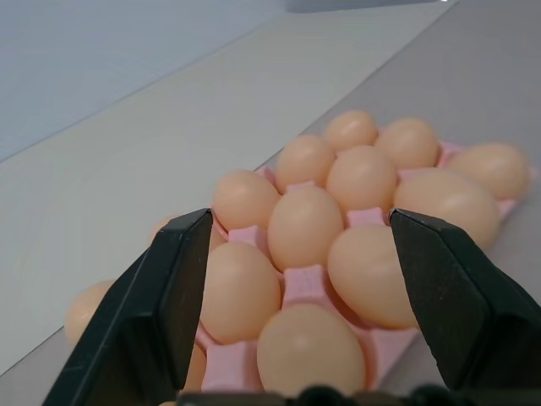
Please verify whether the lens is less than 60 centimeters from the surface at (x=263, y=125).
Yes

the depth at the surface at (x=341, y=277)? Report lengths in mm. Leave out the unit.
135

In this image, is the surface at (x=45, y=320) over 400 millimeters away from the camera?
No

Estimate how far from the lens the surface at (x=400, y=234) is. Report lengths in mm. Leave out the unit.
101

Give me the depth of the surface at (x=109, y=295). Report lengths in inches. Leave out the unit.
2.5

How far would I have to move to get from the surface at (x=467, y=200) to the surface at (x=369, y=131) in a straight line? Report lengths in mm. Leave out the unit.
99

